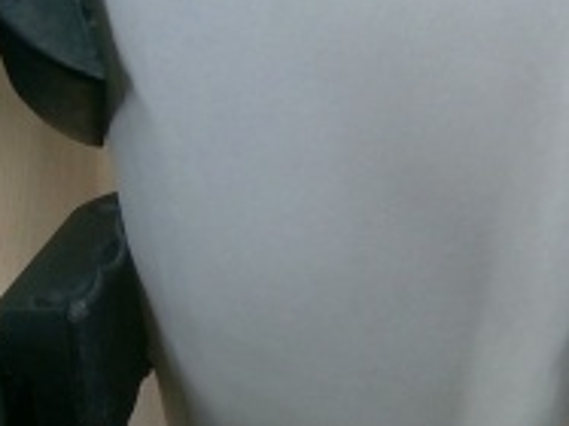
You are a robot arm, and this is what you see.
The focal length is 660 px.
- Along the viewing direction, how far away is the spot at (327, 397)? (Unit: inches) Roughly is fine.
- Approximately 3 in
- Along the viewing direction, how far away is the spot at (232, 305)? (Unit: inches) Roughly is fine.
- Approximately 3 in
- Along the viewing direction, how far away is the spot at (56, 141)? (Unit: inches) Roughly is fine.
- Approximately 11 in
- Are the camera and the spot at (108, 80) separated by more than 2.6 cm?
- Yes
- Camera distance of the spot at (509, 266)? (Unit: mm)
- Approximately 63 mm
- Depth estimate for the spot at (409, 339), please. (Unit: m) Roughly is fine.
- Approximately 0.06 m
